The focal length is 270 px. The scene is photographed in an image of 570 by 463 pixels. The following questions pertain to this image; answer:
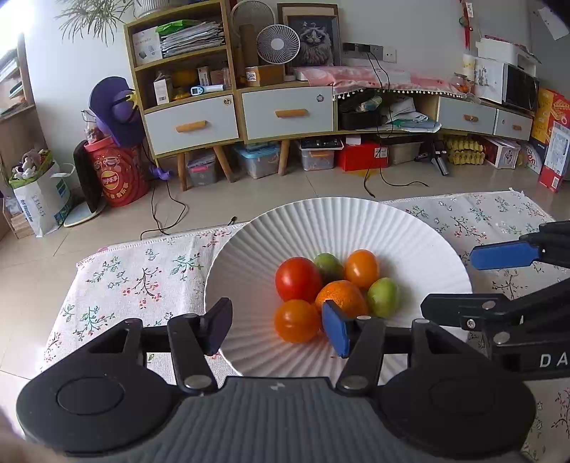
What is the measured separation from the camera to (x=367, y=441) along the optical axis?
1.48 inches

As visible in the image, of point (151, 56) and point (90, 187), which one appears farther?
point (90, 187)

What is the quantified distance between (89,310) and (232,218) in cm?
71.3

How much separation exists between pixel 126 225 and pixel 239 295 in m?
0.964

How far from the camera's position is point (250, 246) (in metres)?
0.234

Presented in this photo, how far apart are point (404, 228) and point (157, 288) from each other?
25.0 centimetres

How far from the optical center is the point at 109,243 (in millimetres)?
883

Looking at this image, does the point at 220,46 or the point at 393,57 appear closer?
the point at 220,46

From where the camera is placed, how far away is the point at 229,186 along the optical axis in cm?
108.9

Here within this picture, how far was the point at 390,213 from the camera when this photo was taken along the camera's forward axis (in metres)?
0.243

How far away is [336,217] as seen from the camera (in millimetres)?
258

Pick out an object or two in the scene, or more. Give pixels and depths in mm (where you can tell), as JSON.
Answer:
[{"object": "light green fruit", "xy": [384, 296], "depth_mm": 178}, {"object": "dark green fruit", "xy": [328, 264], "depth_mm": 215}, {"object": "floral cloth", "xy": [143, 278], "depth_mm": 262}, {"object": "mandarin", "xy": [342, 298]}, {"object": "orange tomato", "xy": [362, 268], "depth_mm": 203}, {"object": "red tomato", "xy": [298, 279], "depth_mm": 187}]

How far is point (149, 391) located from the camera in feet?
0.164

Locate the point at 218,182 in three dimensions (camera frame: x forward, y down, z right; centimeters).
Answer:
(112.3, -26.6, -25.7)

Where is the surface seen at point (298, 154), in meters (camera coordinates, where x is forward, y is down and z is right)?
(1.150, -0.403, 0.098)

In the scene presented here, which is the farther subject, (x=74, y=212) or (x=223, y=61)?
(x=74, y=212)

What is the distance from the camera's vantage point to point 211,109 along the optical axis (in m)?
0.876

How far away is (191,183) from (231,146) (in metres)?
0.238
